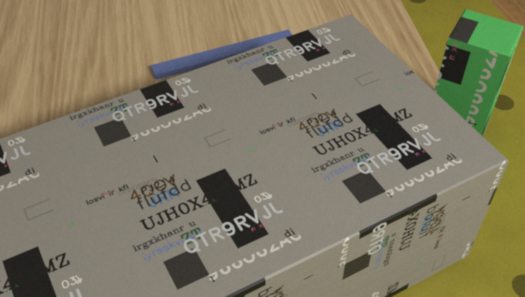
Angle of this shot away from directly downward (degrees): 42 degrees
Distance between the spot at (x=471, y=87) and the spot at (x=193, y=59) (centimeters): 17.1 centimeters
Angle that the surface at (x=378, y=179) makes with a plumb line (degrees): 90 degrees
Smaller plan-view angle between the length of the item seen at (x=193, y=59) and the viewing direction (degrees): 68 degrees
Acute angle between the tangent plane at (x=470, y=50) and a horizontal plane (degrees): 90 degrees
